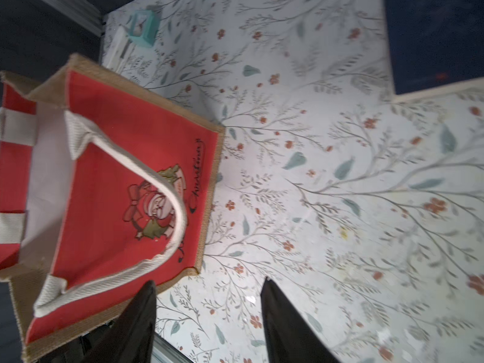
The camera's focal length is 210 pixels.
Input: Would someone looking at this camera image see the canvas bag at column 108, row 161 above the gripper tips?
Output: yes
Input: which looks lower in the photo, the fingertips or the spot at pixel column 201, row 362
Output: the spot at pixel column 201, row 362
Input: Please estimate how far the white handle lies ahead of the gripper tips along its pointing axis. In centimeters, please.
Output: 10
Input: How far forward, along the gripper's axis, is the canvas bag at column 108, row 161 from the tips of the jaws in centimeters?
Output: 12
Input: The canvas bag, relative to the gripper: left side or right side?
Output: left
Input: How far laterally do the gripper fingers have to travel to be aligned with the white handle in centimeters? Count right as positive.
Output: -11
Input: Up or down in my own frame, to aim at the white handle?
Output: up
